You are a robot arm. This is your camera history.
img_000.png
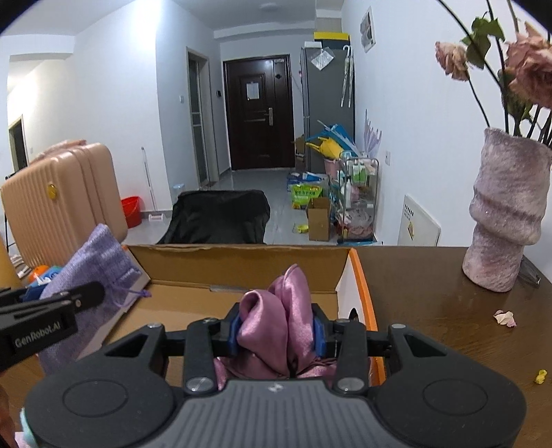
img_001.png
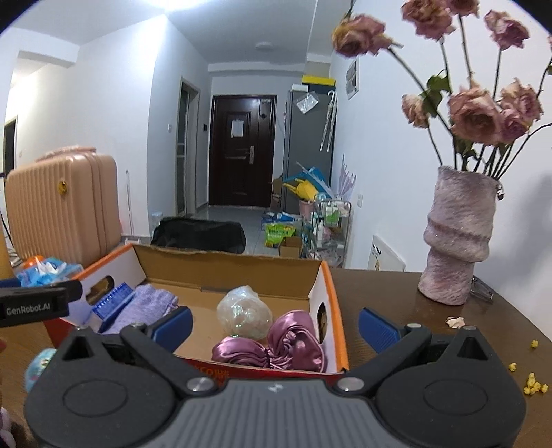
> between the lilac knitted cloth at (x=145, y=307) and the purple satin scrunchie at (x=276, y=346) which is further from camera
the lilac knitted cloth
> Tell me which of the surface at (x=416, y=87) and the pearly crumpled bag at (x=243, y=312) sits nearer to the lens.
the pearly crumpled bag at (x=243, y=312)
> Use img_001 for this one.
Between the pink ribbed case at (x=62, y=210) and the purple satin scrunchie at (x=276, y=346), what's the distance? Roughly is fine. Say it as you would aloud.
forty-six centimetres
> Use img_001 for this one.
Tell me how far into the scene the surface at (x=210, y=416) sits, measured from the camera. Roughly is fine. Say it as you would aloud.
four centimetres
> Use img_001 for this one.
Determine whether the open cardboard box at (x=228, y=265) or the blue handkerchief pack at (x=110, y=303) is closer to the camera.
the blue handkerchief pack
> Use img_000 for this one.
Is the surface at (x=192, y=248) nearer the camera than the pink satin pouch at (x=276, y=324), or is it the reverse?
the pink satin pouch at (x=276, y=324)
